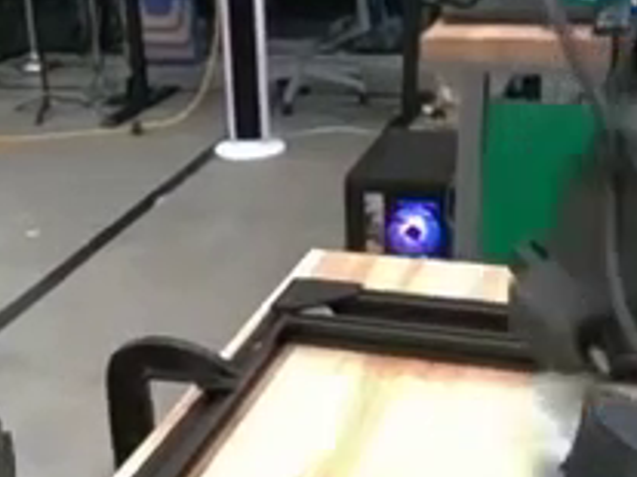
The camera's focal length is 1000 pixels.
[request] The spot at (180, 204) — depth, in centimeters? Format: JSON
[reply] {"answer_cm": 367.2}
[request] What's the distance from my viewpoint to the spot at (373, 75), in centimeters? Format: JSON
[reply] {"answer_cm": 511.6}
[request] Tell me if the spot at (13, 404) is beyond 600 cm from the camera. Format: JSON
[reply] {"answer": false}
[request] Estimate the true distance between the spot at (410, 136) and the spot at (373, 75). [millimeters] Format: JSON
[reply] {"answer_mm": 2537}
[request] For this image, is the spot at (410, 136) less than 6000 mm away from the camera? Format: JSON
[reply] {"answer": true}
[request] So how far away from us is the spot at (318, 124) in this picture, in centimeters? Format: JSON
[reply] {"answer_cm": 459.0}
